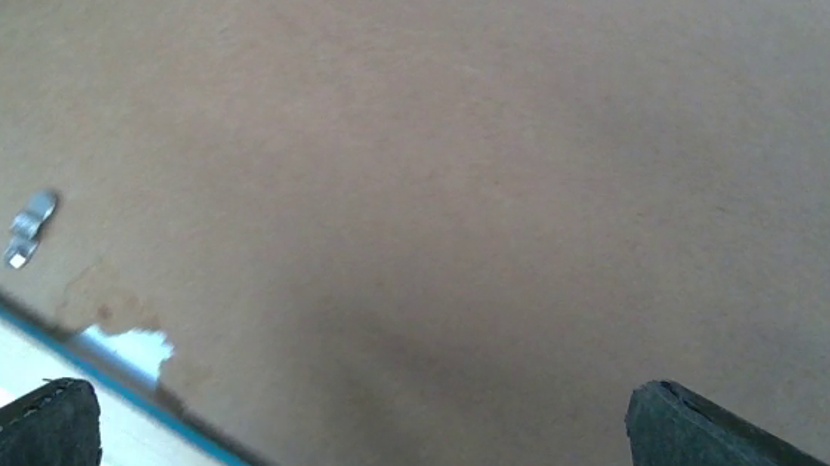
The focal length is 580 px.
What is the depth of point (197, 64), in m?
0.185
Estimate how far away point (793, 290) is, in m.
0.161
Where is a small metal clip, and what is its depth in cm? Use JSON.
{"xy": [30, 228], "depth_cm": 17.4}
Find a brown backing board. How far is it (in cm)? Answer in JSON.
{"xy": [403, 83], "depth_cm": 18.1}
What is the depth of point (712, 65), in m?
0.178
